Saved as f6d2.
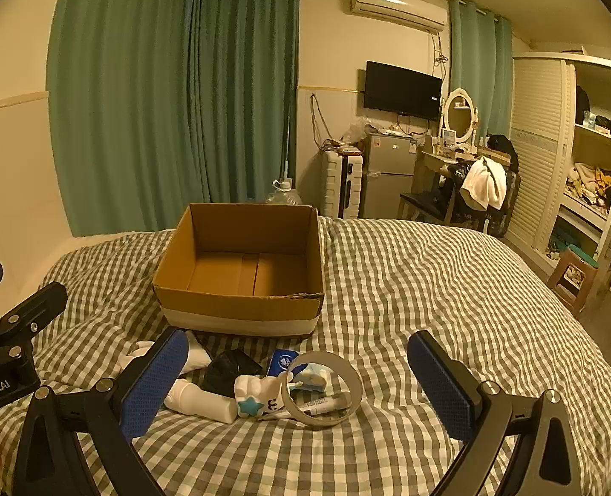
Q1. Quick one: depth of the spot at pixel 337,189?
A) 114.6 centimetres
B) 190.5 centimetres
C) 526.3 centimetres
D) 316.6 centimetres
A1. B

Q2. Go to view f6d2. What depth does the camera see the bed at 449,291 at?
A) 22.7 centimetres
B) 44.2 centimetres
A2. B

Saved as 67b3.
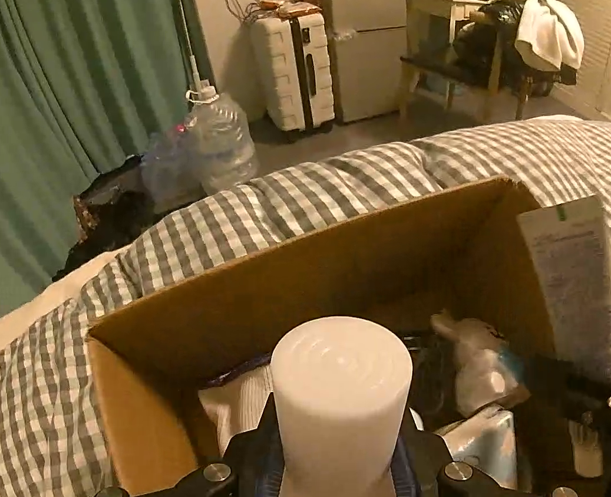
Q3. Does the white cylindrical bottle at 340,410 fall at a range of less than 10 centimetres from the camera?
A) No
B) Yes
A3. B

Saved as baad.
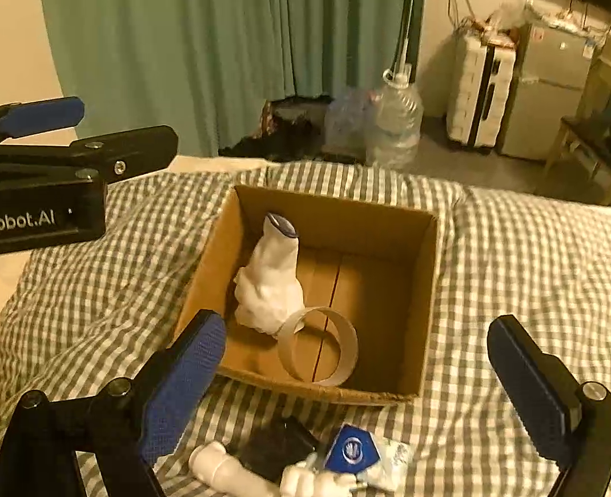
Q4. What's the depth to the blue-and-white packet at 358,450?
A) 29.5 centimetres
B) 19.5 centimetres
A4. A

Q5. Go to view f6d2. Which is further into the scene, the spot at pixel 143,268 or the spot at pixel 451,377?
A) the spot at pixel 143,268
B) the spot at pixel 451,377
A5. A

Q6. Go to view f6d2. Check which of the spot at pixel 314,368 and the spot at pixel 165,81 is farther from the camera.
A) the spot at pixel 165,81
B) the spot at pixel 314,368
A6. A

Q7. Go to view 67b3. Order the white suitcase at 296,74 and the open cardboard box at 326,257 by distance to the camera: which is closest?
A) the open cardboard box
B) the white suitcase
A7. A

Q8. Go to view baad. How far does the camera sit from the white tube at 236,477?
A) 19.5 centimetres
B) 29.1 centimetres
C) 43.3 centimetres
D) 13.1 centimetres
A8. B

